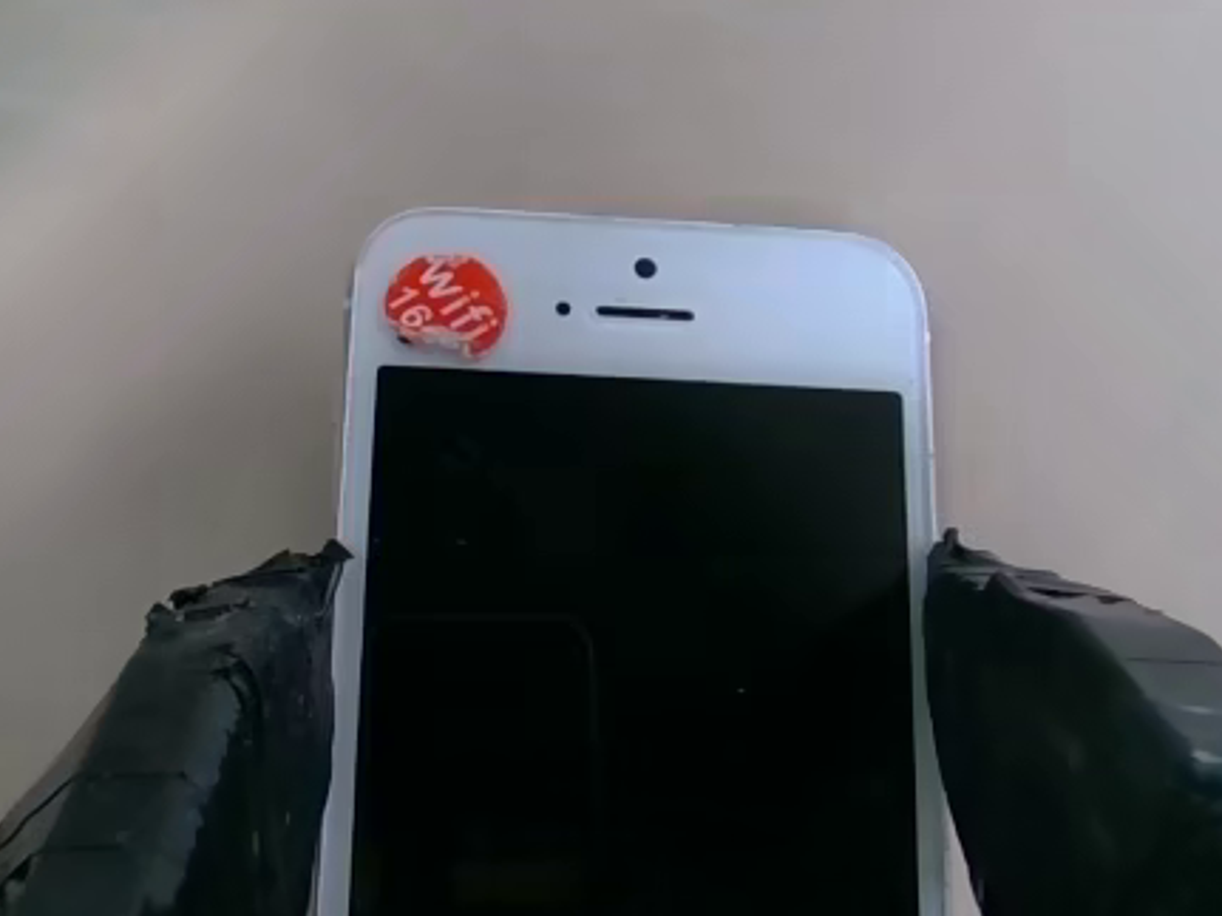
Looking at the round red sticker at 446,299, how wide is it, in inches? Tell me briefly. Around 0.5 inches, I'd say.
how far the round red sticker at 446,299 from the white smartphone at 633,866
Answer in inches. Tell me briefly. Best guess: 2.2 inches.
